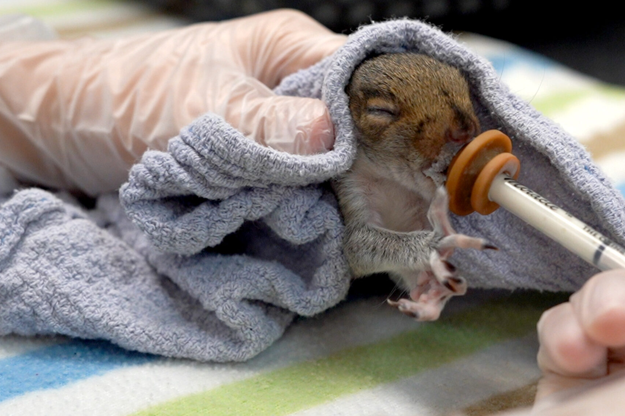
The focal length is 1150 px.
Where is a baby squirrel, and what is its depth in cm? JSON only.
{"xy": [399, 178], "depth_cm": 31.1}
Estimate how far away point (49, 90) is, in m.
0.34
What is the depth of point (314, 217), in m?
0.30
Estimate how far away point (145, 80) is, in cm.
33.4
